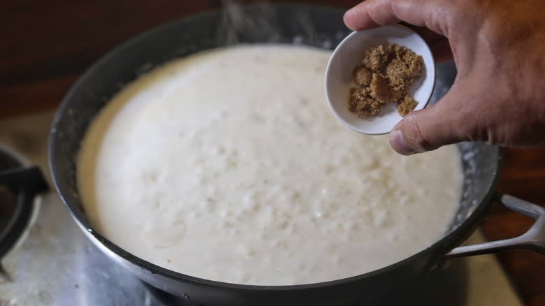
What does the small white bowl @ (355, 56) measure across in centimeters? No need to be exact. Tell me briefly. About 6 cm.
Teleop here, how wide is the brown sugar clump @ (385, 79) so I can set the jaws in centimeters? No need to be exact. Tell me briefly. Best guess: 4 cm.
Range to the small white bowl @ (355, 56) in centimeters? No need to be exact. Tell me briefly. Roughly 43 cm.
